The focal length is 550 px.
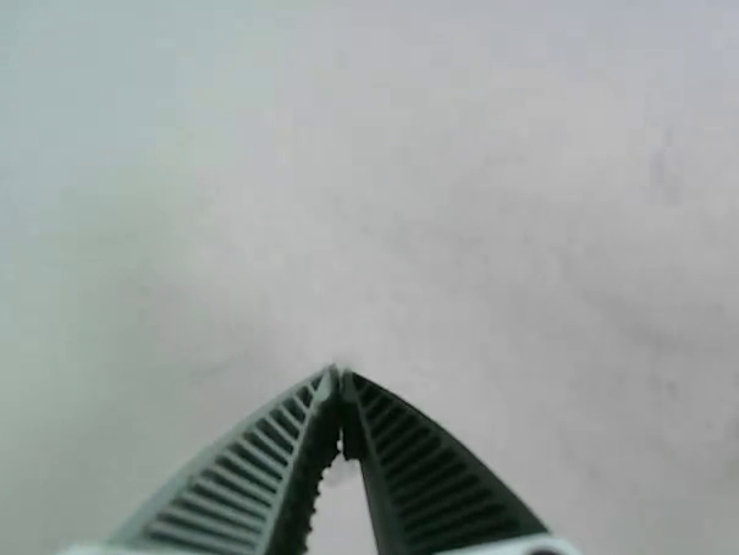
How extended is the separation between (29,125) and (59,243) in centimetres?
6.8

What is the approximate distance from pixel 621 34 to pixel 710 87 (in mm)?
40

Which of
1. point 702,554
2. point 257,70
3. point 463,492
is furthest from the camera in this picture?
point 257,70

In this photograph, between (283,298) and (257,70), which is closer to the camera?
(283,298)

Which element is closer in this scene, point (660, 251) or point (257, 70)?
point (660, 251)

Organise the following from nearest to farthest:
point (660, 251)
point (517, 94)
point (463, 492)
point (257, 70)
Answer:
point (463, 492) → point (660, 251) → point (517, 94) → point (257, 70)

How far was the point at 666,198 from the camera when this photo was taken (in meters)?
0.204

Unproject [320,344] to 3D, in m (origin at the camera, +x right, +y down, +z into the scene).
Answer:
(-0.019, 0.026, 0.212)

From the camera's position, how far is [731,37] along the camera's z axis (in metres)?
0.216

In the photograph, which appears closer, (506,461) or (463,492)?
(463,492)

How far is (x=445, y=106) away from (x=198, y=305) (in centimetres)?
13.0

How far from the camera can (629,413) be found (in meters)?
0.186

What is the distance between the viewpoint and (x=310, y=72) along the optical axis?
0.247 metres

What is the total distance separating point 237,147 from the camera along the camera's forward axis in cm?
24.4

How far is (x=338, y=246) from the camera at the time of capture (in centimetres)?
22.2

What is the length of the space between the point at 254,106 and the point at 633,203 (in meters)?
0.162

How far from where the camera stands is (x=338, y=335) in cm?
21.2

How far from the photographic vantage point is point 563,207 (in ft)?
0.688

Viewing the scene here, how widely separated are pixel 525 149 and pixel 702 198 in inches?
2.58

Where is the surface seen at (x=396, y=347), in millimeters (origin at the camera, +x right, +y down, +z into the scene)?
(10, 26, 206)

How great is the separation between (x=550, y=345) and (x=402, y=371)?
5.4 cm

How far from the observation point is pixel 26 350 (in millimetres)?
233

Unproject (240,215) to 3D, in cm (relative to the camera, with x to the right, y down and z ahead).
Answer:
(-5.5, -2.6, 23.4)
